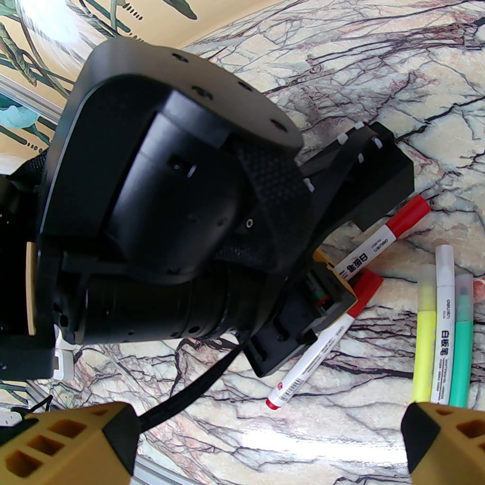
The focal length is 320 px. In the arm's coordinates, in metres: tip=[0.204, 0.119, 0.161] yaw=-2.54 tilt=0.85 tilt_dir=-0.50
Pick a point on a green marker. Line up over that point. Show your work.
Green marker: at (464, 282)
Going straight down, the gripper lands at: (375, 355)
Offset right in the picture: about 0.075 m
Offset up in the picture: about 0.049 m
Picture right, in the arm's axes = (cos(yaw), sin(yaw)) = (cos(-2.54), sin(-2.54)) = (-0.824, -0.566)
Picture up, in the arm's axes = (-sin(yaw), cos(yaw)) = (0.566, -0.824)
Move = offset right * picture right + offset up * picture up = 0.075 * (-0.824, -0.566) + 0.049 * (0.566, -0.824) = (-0.034, -0.083) m
Goal = tip + move = (0.204, 0.119) + (-0.034, -0.083) = (0.170, 0.036) m
Length of the move = sqrt((-0.034)^2 + (-0.083)^2) = 0.090 m
Lined up already (within 0.02 m)? 0.090 >= 0.02, so no
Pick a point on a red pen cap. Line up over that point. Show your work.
Red pen cap: at (369, 282)
Going straight down, the gripper lands at: (375, 355)
Offset right in the picture: about -0.001 m
Offset up in the picture: about 0.059 m
Picture right, in the arm's axes = (cos(yaw), sin(yaw)) = (cos(-2.54), sin(-2.54)) = (-0.824, -0.566)
Picture up, in the arm's axes = (-sin(yaw), cos(yaw)) = (0.566, -0.824)
Move = offset right * picture right + offset up * picture up = -0.001 * (-0.824, -0.566) + 0.059 * (0.566, -0.824) = (0.034, -0.048) m
Goal = tip + move = (0.204, 0.119) + (0.034, -0.048) = (0.238, 0.071) m
Length of the move = sqrt(0.034^2 + (-0.048)^2) = 0.059 m
Lined up already (within 0.02 m)? 0.059 >= 0.02, so no
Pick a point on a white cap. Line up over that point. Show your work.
White cap: at (445, 255)
Going straight down, the gripper lands at: (375, 355)
Offset right in the picture: about 0.062 m
Offset up in the picture: about 0.071 m
Picture right, in the arm's axes = (cos(yaw), sin(yaw)) = (cos(-2.54), sin(-2.54)) = (-0.824, -0.566)
Picture up, in the arm's axes = (-sin(yaw), cos(yaw)) = (0.566, -0.824)
Move = offset right * picture right + offset up * picture up = 0.062 * (-0.824, -0.566) + 0.071 * (0.566, -0.824) = (-0.011, -0.094) m
Goal = tip + move = (0.204, 0.119) + (-0.011, -0.094) = (0.193, 0.025) m
Length of the move = sqrt((-0.011)^2 + (-0.094)^2) = 0.095 m
Lined up already (within 0.02 m)? 0.095 >= 0.02, so no
